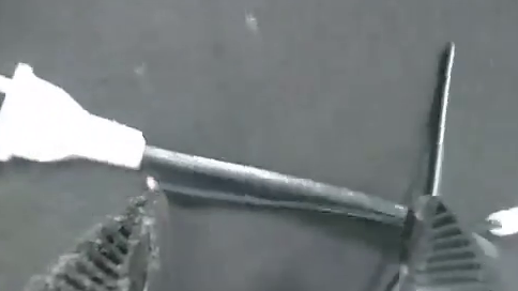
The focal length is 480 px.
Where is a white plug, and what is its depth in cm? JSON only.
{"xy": [41, 125], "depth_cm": 13.9}
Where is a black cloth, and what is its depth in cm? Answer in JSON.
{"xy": [267, 27], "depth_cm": 16.2}
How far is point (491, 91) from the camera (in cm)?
19.1
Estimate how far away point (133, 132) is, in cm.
14.8
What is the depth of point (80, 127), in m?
0.14
